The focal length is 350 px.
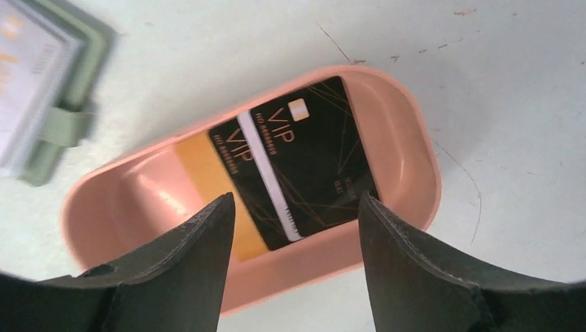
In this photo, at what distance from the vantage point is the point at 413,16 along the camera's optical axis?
0.604 ft

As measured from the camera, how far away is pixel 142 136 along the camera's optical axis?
0.21m

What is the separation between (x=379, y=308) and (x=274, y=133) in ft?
0.36

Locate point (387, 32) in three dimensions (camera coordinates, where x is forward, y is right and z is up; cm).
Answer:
(18.7, 5.1, 7.2)

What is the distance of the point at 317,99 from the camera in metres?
0.19

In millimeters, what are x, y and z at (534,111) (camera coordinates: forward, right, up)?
(199, 140, 32)

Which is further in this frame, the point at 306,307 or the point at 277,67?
the point at 306,307

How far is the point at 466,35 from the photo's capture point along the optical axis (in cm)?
18.7

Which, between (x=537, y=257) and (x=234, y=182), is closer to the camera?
(x=234, y=182)

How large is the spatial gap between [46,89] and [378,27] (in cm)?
18.0

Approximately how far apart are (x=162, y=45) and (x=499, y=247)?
0.793 feet

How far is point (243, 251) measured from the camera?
0.22m

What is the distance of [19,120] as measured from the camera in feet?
0.63

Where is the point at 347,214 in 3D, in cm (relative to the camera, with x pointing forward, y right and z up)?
(21.4, 3.3, -2.9)

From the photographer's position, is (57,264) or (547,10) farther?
(57,264)

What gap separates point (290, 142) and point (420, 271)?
0.422 feet

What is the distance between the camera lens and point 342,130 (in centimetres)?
19.8

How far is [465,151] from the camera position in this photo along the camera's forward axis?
20.7 centimetres

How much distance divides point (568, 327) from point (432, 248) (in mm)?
47

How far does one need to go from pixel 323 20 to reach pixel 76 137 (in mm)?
154

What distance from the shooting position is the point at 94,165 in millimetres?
214
